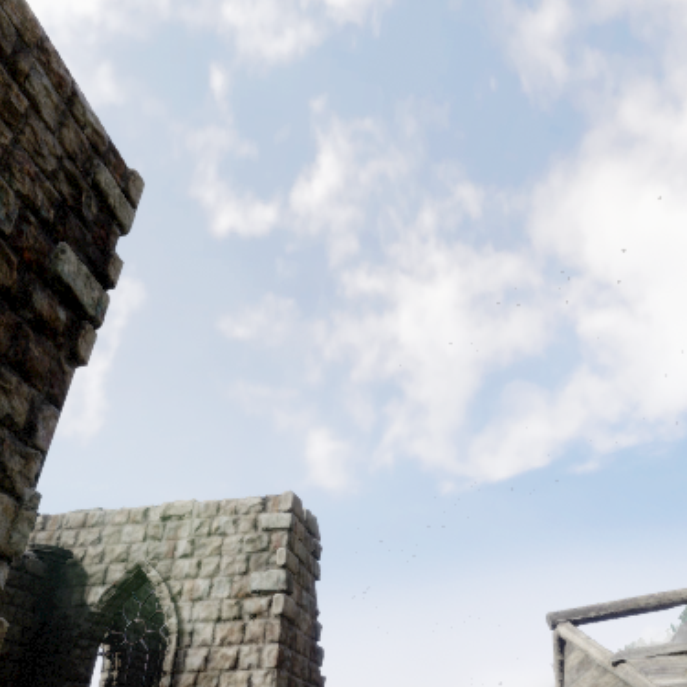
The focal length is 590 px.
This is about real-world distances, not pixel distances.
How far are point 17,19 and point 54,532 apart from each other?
34.5ft

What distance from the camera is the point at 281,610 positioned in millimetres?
10171

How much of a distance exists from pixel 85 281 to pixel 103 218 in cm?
83

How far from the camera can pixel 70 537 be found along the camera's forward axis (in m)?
12.3

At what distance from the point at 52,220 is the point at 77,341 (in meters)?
0.99

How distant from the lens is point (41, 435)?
4.54 m

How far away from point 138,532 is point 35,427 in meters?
8.41

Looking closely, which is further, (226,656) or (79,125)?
(226,656)

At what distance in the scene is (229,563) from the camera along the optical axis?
11051mm

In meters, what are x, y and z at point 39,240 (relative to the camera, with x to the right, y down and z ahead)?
(-2.37, -0.76, 4.91)

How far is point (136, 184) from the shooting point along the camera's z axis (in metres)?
6.47

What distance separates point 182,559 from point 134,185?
25.4ft

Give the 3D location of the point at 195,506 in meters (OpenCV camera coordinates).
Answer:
(-3.04, 3.45, 12.03)

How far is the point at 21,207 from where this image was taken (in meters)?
4.77

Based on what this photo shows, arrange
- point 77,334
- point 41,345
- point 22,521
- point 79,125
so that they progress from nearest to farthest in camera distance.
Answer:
point 22,521
point 41,345
point 77,334
point 79,125

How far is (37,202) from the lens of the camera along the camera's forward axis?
497 centimetres

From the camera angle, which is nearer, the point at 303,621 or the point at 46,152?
the point at 46,152

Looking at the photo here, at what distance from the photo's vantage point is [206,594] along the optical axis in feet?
35.3

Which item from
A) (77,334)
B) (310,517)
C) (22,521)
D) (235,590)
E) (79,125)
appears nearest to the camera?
(22,521)

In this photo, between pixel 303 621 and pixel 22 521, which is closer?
pixel 22 521

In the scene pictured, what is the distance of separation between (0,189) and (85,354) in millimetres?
1355

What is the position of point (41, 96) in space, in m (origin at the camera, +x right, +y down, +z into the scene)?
(-2.45, -1.97, 5.25)

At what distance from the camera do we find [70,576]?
11742 mm
